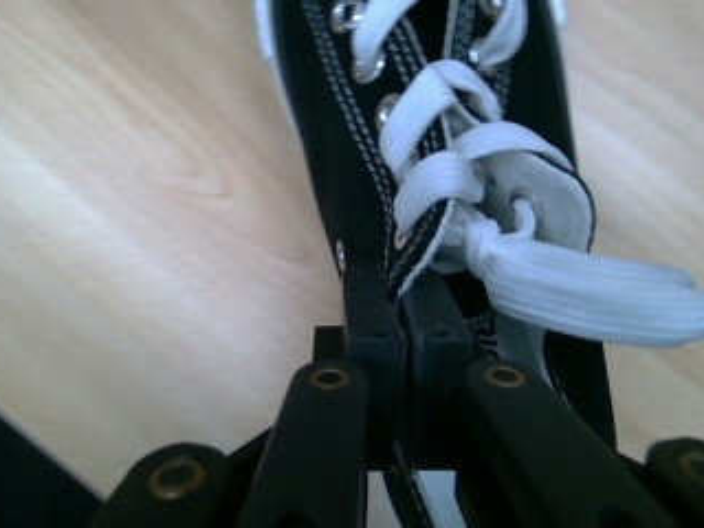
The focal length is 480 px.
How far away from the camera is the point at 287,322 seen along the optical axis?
0.174 meters

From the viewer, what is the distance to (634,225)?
17.3 centimetres

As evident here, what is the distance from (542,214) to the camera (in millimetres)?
101

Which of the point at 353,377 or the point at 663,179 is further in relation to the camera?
the point at 663,179

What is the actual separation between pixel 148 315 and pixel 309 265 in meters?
0.062

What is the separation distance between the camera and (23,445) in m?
0.174

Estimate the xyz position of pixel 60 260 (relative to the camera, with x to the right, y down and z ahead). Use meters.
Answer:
(-0.107, -0.001, 0.172)

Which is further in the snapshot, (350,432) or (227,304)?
(227,304)

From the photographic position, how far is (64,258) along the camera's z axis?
0.172 metres

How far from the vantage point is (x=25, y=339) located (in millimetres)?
173

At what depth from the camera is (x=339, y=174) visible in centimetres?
11.4

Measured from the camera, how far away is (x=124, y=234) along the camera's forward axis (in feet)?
0.565

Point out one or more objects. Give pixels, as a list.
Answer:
- loose white lace (632, 298)

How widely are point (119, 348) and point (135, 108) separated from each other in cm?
8.7

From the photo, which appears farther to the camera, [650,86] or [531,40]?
[650,86]

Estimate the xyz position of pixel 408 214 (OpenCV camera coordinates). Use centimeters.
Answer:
(1.2, -1.0, 9.9)

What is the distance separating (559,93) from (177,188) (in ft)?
0.419

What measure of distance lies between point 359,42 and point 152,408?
14.5 centimetres
